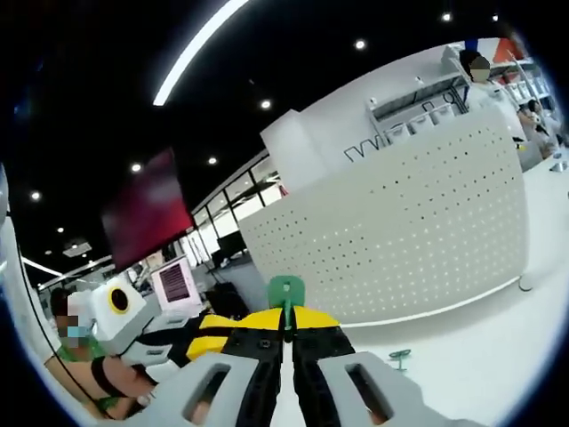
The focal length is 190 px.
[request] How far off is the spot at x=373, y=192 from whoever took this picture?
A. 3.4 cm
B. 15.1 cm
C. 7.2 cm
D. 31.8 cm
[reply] D.
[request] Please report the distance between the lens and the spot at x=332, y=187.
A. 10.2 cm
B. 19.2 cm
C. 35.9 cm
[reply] C.
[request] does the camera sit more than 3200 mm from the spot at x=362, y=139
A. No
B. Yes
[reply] A.
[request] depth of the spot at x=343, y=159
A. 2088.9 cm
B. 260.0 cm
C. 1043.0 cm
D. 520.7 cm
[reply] B.
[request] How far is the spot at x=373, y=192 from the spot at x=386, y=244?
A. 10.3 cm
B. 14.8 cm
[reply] A.
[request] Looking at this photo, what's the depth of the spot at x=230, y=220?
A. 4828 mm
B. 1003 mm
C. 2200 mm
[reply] A.
